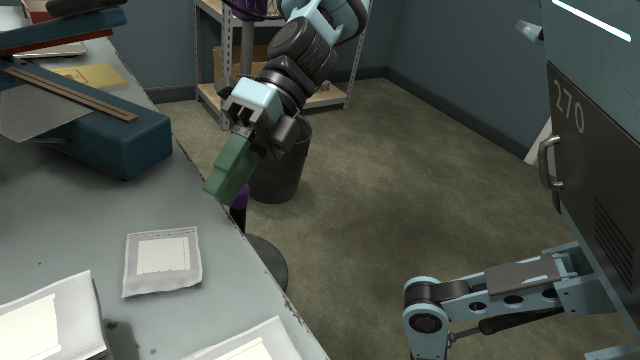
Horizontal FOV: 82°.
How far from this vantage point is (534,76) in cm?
222.7

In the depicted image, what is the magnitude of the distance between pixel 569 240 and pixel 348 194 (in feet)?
3.602

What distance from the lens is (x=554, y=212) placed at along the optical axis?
1.969 meters

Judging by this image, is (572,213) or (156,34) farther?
(156,34)

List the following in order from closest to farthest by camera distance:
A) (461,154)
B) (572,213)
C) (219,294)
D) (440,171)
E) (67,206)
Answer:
(219,294), (67,206), (572,213), (440,171), (461,154)

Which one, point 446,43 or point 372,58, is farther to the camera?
point 372,58

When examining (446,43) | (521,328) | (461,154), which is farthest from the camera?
(446,43)

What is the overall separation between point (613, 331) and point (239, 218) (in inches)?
57.14

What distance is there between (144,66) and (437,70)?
6.502 feet

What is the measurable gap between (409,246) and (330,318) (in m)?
0.516

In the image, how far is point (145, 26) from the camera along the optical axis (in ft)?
6.208

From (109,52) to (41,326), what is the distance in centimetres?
71.0

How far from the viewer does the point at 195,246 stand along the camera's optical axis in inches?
16.40

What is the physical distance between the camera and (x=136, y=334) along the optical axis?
1.083 ft

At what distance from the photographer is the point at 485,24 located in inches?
93.98

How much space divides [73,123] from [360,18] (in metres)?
0.393

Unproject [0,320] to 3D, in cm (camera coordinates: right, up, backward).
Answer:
(-22.4, -9.8, -25.9)

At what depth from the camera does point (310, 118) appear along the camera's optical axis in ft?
7.670

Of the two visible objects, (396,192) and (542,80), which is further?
(542,80)

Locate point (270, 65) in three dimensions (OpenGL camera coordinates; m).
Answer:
(-0.061, 0.141, -0.455)

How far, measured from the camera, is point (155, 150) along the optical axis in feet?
1.623

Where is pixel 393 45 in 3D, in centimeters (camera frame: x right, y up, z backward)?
(60.1, 110.0, -302.4)

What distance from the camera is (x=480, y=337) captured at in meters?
1.271
